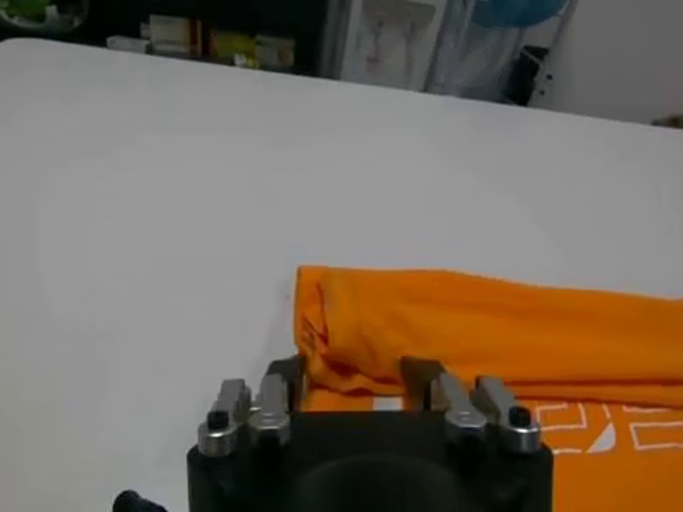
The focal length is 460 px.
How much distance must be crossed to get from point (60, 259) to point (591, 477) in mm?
297

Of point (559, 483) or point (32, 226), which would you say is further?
point (32, 226)

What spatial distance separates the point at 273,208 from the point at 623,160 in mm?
447

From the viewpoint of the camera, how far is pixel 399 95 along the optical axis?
1.973 feet

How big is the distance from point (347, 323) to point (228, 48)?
1665mm

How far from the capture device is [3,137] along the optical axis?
0.354m

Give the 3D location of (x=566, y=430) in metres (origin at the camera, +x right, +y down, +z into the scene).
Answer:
(0.114, 0.089, 0.234)

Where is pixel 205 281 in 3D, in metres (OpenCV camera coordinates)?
(-0.080, 0.015, 0.265)

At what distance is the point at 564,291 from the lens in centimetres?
29.3

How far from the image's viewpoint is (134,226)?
295 millimetres

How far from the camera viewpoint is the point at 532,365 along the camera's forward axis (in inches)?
10.28

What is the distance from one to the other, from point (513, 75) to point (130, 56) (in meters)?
1.686

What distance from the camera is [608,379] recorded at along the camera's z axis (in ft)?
0.811

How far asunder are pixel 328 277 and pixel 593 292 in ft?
0.562

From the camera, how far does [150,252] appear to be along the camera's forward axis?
277mm

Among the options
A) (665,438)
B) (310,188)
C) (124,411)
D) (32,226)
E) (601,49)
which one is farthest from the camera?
(601,49)

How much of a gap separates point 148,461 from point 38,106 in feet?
1.210

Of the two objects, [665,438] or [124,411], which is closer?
[124,411]

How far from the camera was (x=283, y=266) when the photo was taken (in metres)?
0.289

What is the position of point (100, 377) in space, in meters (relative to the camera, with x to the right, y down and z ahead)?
(-0.110, 0.055, 0.204)

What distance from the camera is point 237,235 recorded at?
1.003ft

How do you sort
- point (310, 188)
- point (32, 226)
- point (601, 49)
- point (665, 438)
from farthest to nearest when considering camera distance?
point (601, 49), point (310, 188), point (32, 226), point (665, 438)
